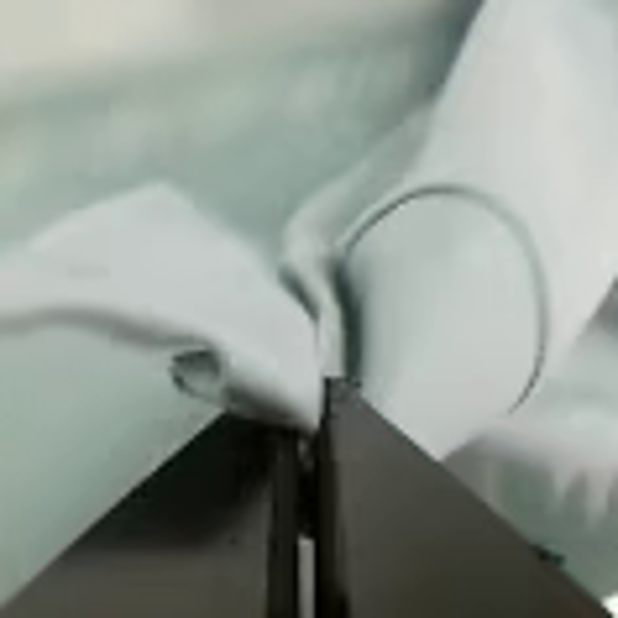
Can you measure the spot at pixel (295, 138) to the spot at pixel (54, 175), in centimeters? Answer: Approximately 8.1 centimeters.
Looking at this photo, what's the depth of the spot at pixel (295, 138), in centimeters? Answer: About 40.5 centimeters from the camera.
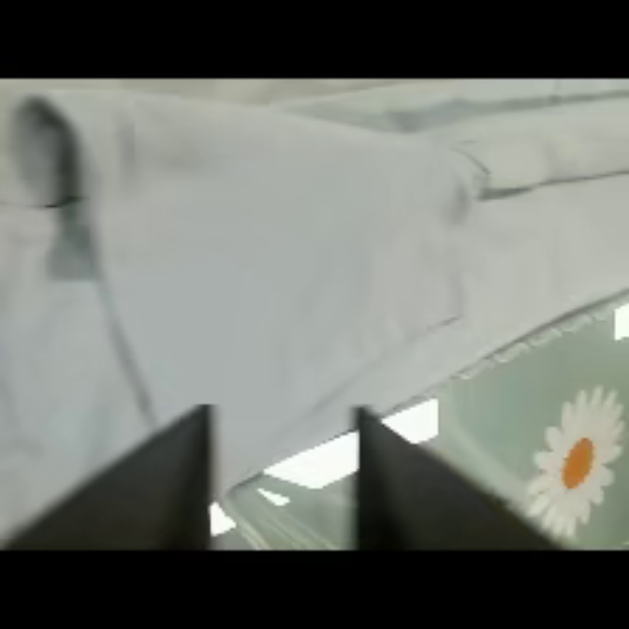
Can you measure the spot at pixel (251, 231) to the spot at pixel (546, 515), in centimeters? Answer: Approximately 32.7 centimeters.
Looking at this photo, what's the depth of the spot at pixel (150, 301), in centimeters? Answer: About 26.6 centimeters from the camera.
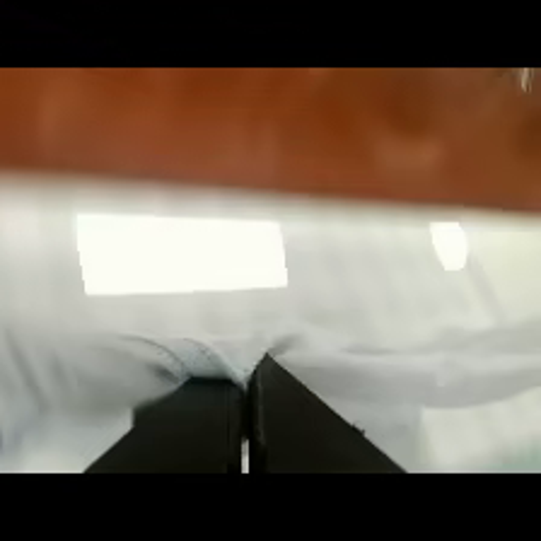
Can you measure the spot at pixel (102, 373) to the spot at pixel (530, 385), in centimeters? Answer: Approximately 66.7 centimeters.
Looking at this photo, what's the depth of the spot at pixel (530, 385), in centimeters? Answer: About 90.2 centimeters from the camera.
